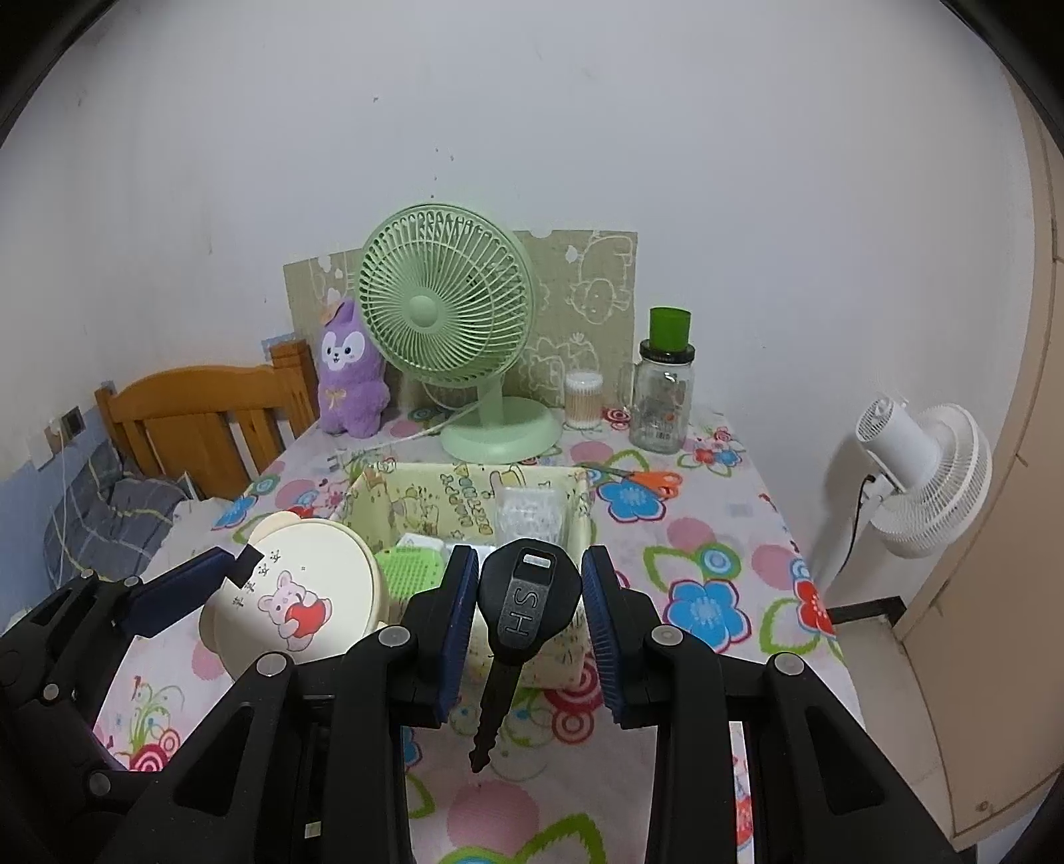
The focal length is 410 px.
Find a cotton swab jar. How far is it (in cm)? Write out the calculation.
Pixel: (584, 399)
Endpoints: (583, 371), (583, 429)
Size in pixels = 429 - 371 = 58 px
True size ≈ 8.6 cm
Depth = focal length * true size / size in pixels = 410 * 8.6 / 58 = 60.8 cm
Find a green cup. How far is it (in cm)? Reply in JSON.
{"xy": [669, 330], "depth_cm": 45.3}
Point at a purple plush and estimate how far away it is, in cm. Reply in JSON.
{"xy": [350, 369], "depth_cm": 56.9}
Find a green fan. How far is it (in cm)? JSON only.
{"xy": [459, 320], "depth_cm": 38.9}
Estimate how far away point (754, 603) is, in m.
0.311
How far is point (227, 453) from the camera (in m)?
0.776
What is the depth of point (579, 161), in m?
0.468
